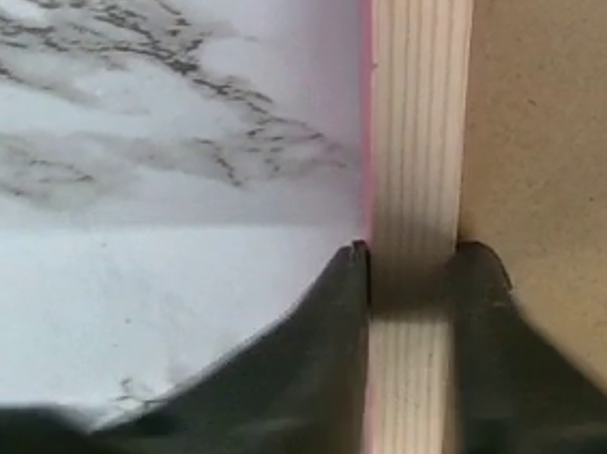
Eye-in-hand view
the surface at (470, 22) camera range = 0.120 m.
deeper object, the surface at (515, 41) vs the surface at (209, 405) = The surface at (515, 41).
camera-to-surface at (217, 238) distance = 0.165 m.
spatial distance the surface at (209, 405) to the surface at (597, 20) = 0.086 m.
